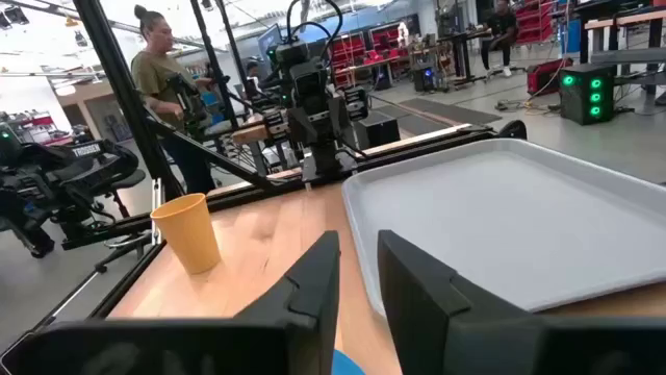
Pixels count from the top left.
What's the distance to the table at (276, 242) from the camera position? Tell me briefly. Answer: Close to 54.2 centimeters.
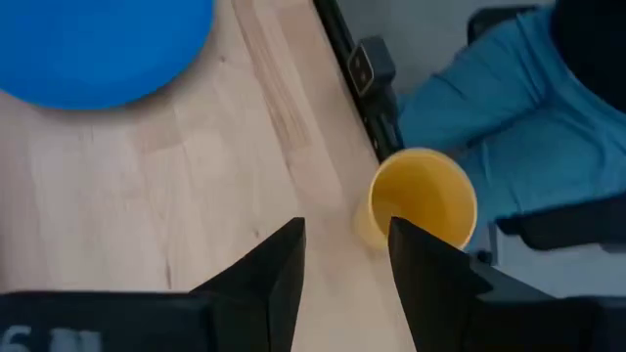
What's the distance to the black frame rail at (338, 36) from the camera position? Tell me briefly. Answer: Close to 38.6 centimeters.
